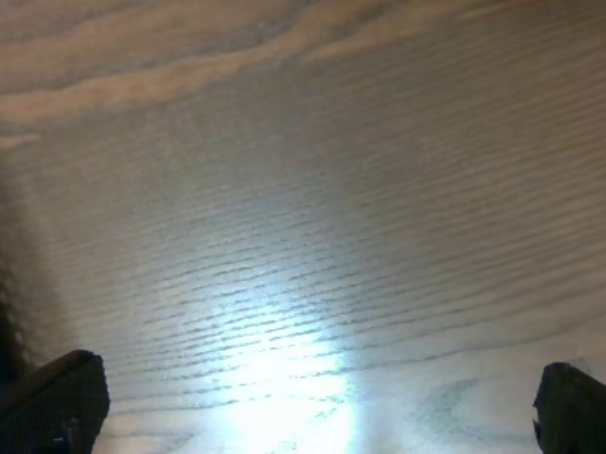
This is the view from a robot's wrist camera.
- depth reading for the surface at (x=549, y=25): 218 millimetres
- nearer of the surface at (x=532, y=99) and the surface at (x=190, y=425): The surface at (x=532, y=99)
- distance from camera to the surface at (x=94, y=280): 270 millimetres
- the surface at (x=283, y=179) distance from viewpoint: 247 millimetres
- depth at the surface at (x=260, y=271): 259 millimetres
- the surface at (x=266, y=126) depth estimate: 241 millimetres
